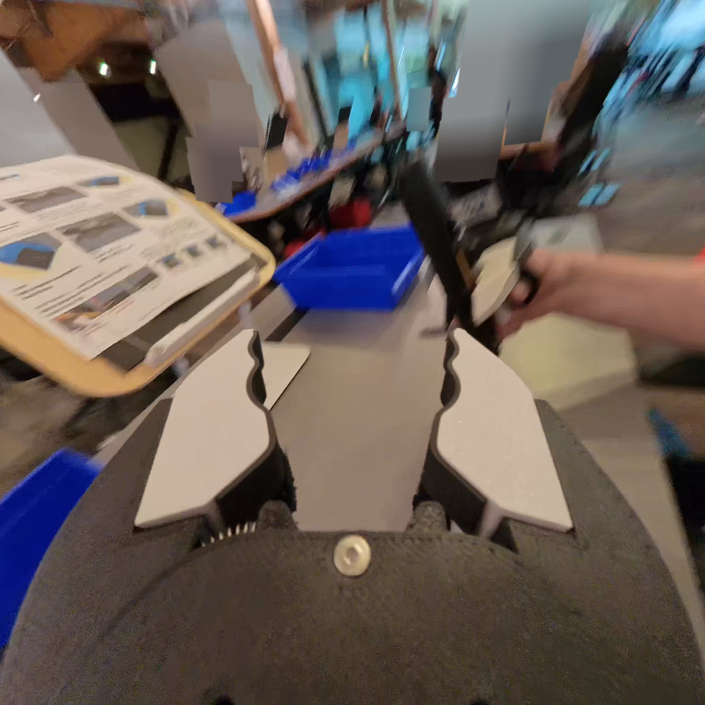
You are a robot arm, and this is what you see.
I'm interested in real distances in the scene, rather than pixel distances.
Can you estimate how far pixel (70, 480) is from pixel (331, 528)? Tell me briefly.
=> 36 cm or so.
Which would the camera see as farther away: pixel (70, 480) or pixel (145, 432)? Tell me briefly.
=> Pixel (70, 480) lies farther out.
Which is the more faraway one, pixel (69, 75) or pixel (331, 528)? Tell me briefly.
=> Pixel (69, 75) is more distant.
